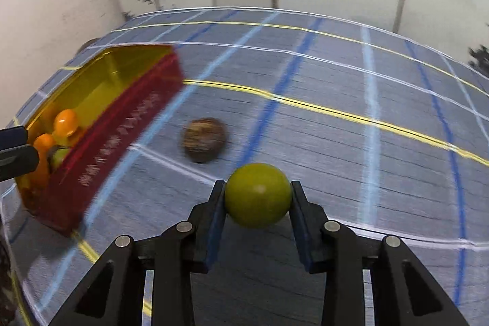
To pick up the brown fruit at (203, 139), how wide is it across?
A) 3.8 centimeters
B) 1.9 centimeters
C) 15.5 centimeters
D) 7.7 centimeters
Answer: A)
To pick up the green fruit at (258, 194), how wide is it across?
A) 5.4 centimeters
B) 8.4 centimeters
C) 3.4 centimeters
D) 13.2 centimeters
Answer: C)
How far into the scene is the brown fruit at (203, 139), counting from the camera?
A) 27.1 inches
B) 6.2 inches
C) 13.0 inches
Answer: B)
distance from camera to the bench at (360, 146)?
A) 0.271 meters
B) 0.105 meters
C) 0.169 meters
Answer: C)
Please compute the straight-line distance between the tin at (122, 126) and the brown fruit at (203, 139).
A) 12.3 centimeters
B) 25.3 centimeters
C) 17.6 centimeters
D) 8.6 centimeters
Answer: D)
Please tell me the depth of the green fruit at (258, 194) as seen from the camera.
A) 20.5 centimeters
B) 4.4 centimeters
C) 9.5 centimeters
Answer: C)
